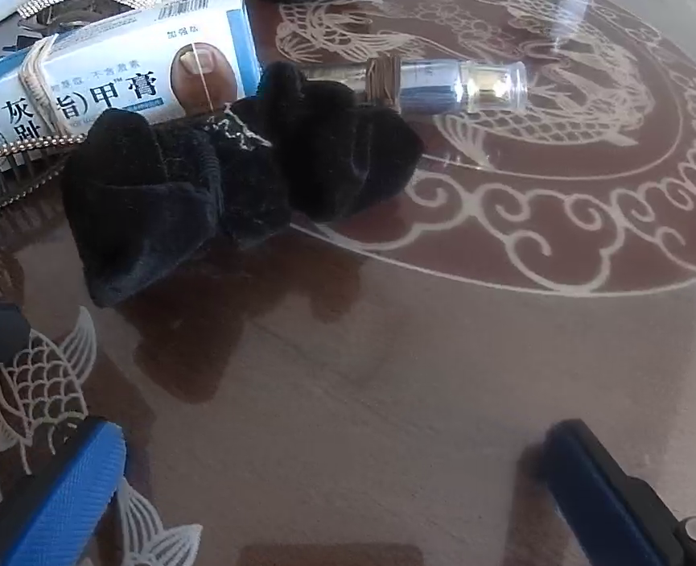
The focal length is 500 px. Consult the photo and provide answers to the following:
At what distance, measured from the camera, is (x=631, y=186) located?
16.9 centimetres

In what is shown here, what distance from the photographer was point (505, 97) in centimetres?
16.2

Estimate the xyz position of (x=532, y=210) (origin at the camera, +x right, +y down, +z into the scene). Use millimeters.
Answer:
(63, -24, 158)

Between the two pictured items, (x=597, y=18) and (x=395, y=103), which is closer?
(x=395, y=103)

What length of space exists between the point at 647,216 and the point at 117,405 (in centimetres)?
18.7

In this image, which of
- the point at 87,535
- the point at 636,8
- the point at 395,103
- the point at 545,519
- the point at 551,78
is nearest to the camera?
the point at 87,535

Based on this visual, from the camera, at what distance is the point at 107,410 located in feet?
0.38

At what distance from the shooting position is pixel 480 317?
134 millimetres

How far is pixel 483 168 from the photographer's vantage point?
17.0 centimetres

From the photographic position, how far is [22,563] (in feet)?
0.18

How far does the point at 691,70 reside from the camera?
0.24 meters

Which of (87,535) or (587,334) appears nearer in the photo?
(87,535)

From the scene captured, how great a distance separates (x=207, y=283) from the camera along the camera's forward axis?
138 millimetres

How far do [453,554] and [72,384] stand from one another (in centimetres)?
10.6

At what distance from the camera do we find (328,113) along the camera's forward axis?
0.396 ft

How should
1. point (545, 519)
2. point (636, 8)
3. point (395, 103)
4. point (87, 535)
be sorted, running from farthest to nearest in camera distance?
point (636, 8) > point (395, 103) > point (545, 519) > point (87, 535)

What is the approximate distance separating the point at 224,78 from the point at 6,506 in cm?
14.6

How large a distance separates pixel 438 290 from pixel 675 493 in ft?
0.30

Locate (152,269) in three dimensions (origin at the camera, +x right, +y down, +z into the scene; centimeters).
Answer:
(-4.3, -0.3, 10.4)

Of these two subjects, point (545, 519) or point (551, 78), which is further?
point (551, 78)

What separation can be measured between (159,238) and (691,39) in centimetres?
39.1

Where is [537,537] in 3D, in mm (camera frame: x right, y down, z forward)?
(45, 60, 100)
